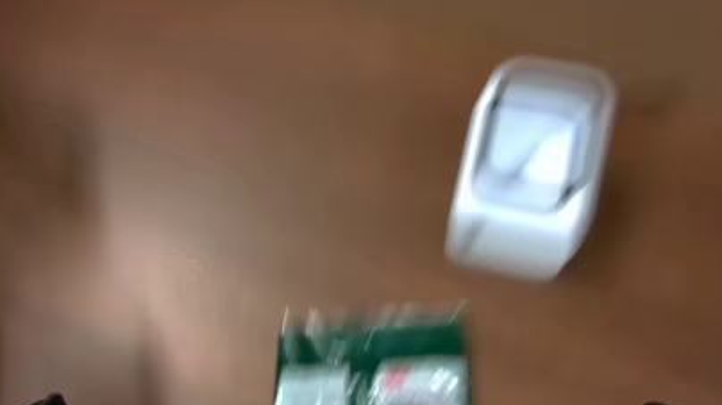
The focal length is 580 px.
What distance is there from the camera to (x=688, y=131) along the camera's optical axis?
19.55 inches

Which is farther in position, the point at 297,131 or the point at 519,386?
the point at 297,131

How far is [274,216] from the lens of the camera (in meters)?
0.486

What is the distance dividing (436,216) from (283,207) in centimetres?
12.9

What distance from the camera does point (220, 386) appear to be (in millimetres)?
416

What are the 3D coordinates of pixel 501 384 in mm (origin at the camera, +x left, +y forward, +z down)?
(-98, 402, 127)

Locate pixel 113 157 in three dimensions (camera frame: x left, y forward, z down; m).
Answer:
(0.228, 0.532, -0.041)

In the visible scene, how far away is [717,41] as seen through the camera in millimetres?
457

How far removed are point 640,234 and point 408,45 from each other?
0.903ft

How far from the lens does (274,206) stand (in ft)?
1.612

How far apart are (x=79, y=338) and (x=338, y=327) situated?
203 millimetres

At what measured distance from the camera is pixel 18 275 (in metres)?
0.476

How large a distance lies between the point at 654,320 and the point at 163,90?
47.6 centimetres

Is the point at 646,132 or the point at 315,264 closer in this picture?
the point at 315,264

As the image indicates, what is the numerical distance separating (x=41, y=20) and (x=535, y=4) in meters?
0.522

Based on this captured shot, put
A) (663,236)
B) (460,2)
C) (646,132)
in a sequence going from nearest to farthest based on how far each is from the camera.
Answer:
(663,236) < (646,132) < (460,2)

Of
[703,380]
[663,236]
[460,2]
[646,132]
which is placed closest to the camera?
[703,380]

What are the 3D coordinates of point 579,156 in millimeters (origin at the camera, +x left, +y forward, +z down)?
(-152, 405, -32)

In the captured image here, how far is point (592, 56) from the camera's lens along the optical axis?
521 mm

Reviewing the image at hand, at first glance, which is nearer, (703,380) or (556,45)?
(703,380)

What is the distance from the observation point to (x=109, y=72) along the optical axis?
0.589m

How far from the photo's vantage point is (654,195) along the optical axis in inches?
18.41

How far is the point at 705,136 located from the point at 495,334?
0.255 m
